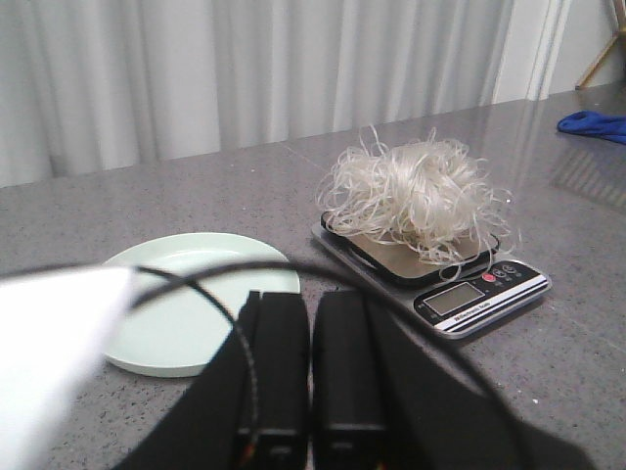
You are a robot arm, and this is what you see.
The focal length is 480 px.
<question>What's the depth to the point at (200, 237)? Reply in plain English.</question>
<answer>Looks like 49.0 cm.</answer>
<question>Estimate how far from the lens the point at (598, 391) is. Reply in plain English.</question>
<answer>The depth is 35.2 cm.</answer>
<question>Say the depth of the point at (122, 335). Reply in plain English.</question>
<answer>I'd say 37.7 cm.</answer>
<question>Along the viewing direction, how far away is the point at (285, 51)? Reply in plain English.</question>
<answer>75.4 cm.</answer>
<question>What is the distance between the point at (598, 391) and the point at (122, 335), measured point to point? Reply in plain English.</question>
<answer>Around 35.9 cm, point to point.</answer>
<question>Between the point at (196, 46) and the point at (524, 19), which is nearer the lens? Reply in plain English.</question>
<answer>Closer: the point at (196, 46)</answer>
<question>Estimate the camera's range to the point at (134, 76). Reply in plain English.</question>
<answer>Close to 67.6 cm.</answer>
